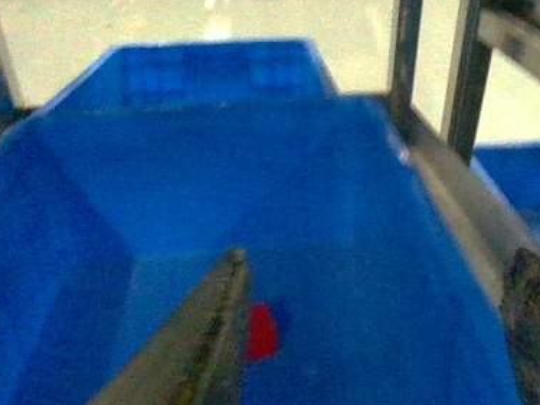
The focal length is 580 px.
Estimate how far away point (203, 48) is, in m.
0.96
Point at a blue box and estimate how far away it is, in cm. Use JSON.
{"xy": [248, 69], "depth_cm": 97.1}
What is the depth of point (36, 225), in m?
0.50
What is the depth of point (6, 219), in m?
0.45
